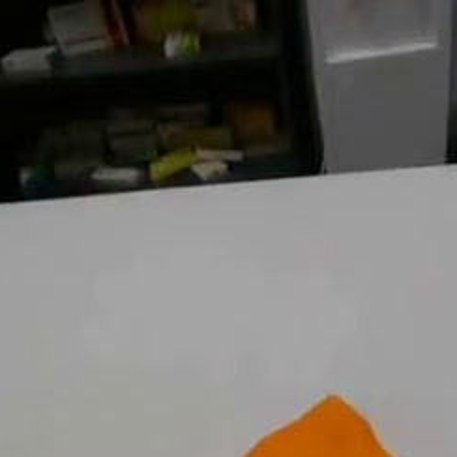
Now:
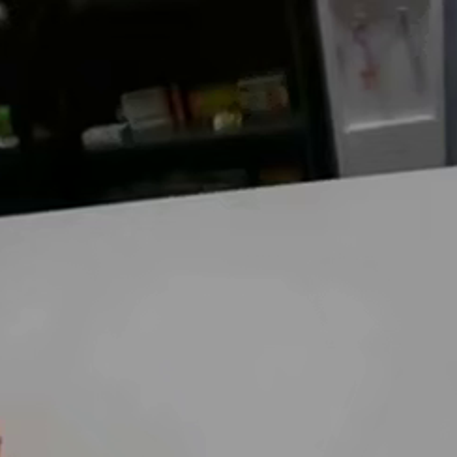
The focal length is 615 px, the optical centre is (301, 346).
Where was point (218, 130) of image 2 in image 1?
[171, 56]
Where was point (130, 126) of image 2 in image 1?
[60, 51]
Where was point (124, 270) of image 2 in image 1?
out of view
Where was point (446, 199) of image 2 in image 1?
out of view
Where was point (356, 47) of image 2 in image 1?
out of view
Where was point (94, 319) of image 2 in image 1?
out of view
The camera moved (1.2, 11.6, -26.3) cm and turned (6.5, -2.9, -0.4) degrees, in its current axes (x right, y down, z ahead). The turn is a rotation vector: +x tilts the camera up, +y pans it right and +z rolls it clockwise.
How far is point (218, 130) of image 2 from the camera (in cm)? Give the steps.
In image 1: (171, 56)
Lens distortion: small
Corrected for the turn = (171, 56) rotated by (-6.5, 2.9, 0.4) degrees = (210, 139)
Parallax in y = 139 - 130 = 9 px, too small to triangulate
Depth by eye: about 177.1 cm
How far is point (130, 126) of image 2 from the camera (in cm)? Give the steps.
In image 1: (60, 51)
Lens distortion: small
Corrected for the turn = (60, 51) rotated by (-6.5, 2.9, 0.4) degrees = (107, 136)
Parallax in x = 107 - 130 = -23 px
Pixels from centre = 107 - 301 = -194 px
Depth = (focal length * move right - pixels from centre * move ahead) / parallax = (615 * 1.2 - (-194) * (-26.3)) / (-23) = (738 - 5102.2) / (-23) = -4364.2 / (-23) = 189.7 cm
